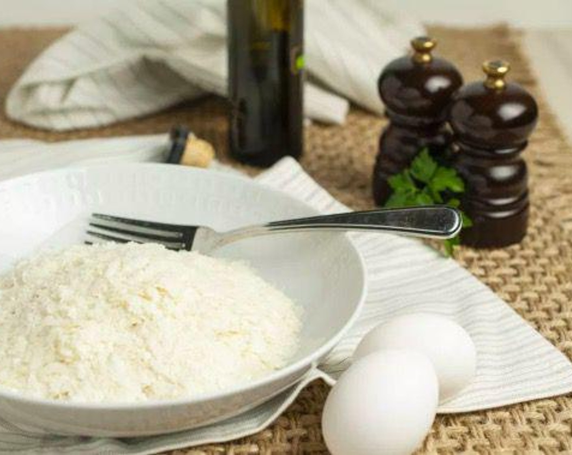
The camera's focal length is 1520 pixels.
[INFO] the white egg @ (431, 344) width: 0.04 m
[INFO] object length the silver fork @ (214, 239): 0.19 m
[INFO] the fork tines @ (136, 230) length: 0.05 m
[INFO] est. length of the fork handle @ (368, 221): 0.12 m
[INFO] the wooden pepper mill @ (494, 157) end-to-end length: 0.11 m
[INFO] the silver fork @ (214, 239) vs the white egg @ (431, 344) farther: the silver fork
